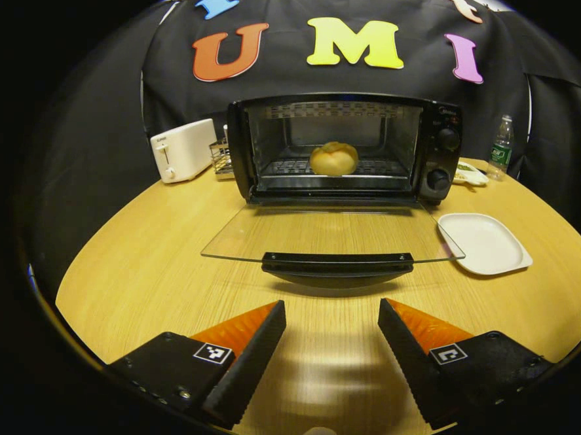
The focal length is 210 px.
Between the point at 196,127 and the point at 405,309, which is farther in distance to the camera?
the point at 196,127

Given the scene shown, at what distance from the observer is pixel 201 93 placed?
22.38 inches

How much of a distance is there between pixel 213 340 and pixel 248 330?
0.076 ft

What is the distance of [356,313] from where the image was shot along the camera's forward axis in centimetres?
16.6

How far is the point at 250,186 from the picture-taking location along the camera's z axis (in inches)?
12.48

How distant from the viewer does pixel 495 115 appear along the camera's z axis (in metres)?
0.400

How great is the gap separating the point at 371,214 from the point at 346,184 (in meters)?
0.062

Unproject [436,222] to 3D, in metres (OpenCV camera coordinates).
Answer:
(0.205, 0.008, 0.244)

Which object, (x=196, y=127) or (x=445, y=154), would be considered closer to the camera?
(x=445, y=154)

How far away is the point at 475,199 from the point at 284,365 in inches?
16.50

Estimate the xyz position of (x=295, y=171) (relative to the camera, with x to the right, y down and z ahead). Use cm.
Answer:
(0.6, -8.7, 34.0)

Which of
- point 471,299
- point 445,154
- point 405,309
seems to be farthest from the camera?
point 445,154

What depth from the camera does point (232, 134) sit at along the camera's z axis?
0.864ft

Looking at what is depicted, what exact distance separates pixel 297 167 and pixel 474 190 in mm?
366

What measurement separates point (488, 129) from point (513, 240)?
2.211ft

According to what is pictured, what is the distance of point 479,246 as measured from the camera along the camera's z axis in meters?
0.188

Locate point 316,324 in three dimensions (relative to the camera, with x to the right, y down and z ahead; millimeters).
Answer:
(18, 109, 164)

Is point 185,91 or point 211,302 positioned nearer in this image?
point 211,302

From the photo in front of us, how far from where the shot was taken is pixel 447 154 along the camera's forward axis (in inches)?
8.24

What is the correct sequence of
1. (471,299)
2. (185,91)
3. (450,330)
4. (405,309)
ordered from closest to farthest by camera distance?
(450,330) < (405,309) < (471,299) < (185,91)

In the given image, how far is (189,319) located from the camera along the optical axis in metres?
0.179

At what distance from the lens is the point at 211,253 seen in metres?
0.264

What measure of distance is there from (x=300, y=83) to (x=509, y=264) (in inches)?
27.95
